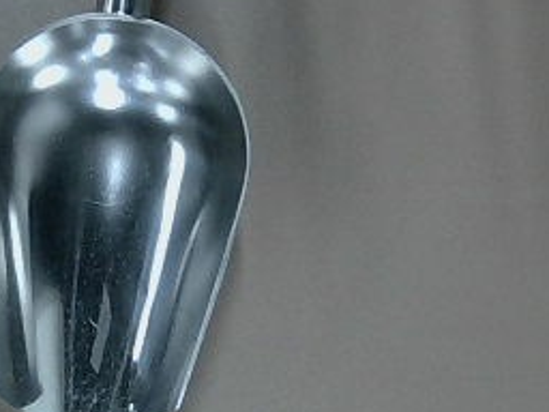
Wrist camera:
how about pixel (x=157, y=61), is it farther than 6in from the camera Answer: yes
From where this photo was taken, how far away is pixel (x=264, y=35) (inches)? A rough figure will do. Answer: 16
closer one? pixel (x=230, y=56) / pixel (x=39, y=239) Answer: pixel (x=39, y=239)
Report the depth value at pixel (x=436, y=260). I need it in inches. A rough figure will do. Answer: 16
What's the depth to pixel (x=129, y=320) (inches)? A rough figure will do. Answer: 14
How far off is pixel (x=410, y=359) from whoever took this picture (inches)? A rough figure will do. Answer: 15
